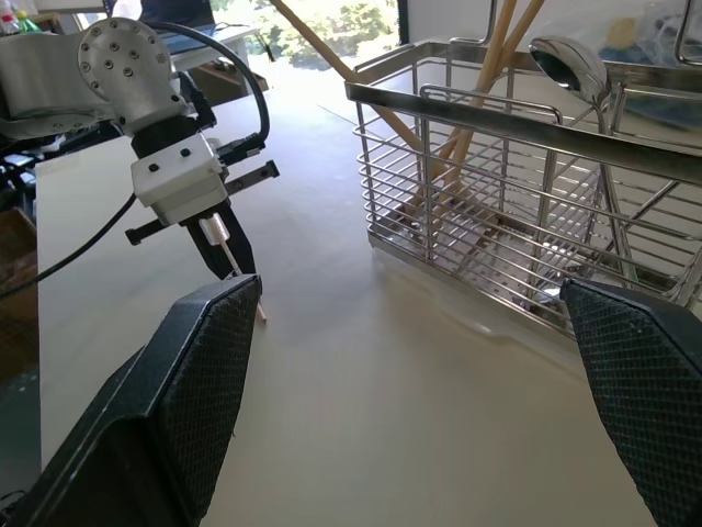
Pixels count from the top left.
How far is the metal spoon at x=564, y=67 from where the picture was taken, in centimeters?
About 21.3 centimeters.
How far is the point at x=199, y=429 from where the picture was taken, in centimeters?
About 6.7 centimeters.
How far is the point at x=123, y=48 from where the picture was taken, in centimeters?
About 26.6 centimeters.
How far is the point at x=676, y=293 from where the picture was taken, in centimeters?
About 22.1 centimeters.
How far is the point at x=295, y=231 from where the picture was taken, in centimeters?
About 40.3 centimeters.
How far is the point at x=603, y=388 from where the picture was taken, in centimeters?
About 8.4 centimeters.
